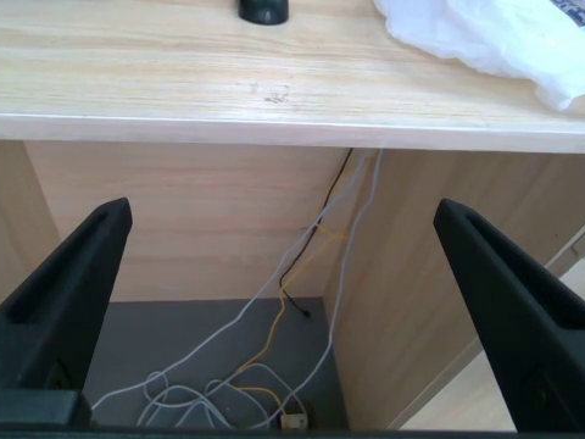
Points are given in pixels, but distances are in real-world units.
How far do you reckon the point at x=95, y=133 is from the point at x=133, y=181? Answer in a sentence.
The vector from the point at x=95, y=133 to the point at x=133, y=181 has a length of 72.0 centimetres.

how much further is the point at x=133, y=181 than the point at x=579, y=407 from the cam
Answer in a sentence.
The additional distance from the camera to the point at x=133, y=181, beyond the point at x=579, y=407, is 80.5 centimetres.

which one closer to camera, the point at x=388, y=249 or the point at x=67, y=322? Answer in a sentence.
Between the point at x=388, y=249 and the point at x=67, y=322, the one closer to the camera is the point at x=67, y=322.

Report the depth value at the point at x=245, y=305. Answer in a sentence.
From the lens, the point at x=245, y=305 is about 124.4 centimetres away.

depth check: the point at x=95, y=133 vs the point at x=222, y=279, which is farther
Answer in a sentence.
Between the point at x=222, y=279 and the point at x=95, y=133, the one that lies farther from the camera is the point at x=222, y=279.

